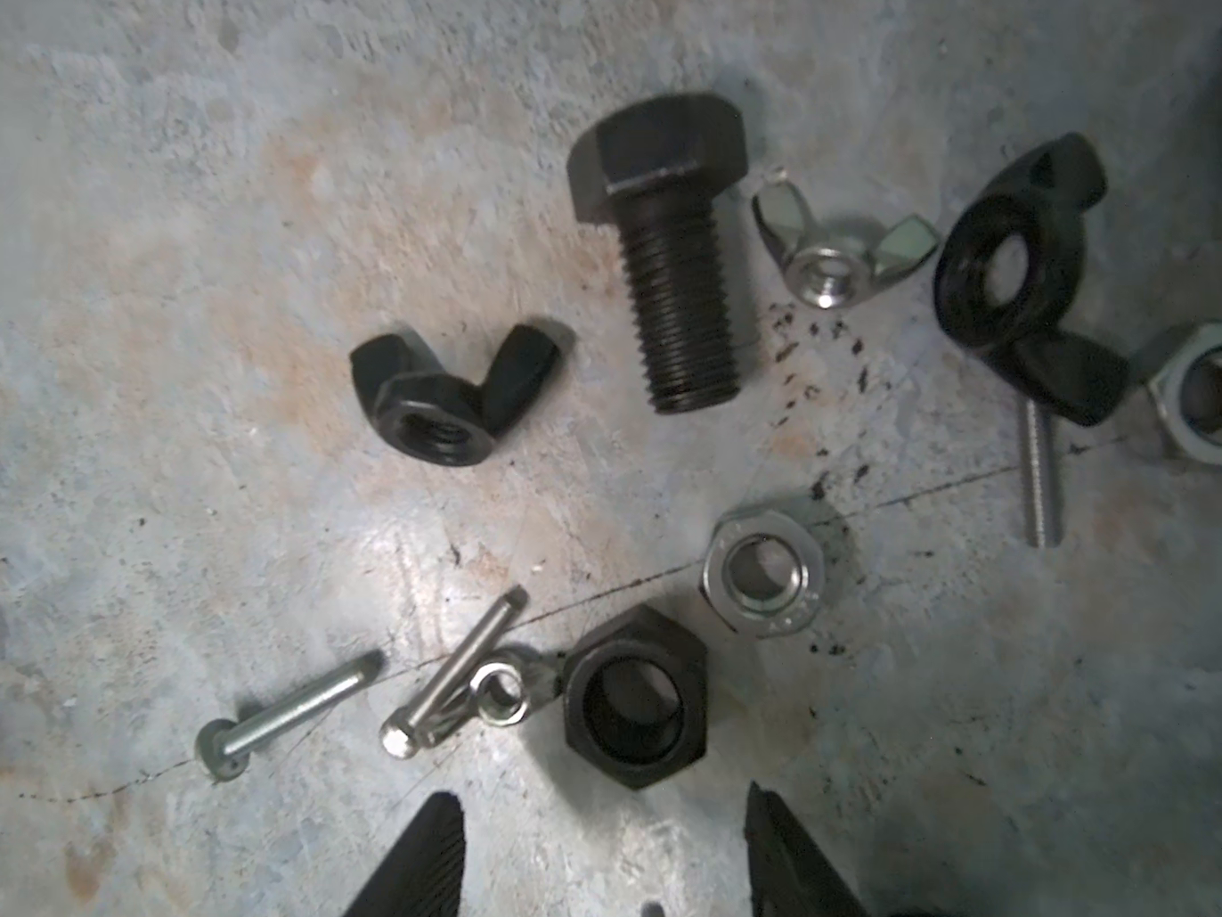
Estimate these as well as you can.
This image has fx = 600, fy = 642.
In the image, should the black bolt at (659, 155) move up or down to reach the black nut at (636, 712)?
a. down b. up
Answer: a. down
Does the black nut measure under 4 centimeters across?
a. No b. Yes
Answer: b. Yes
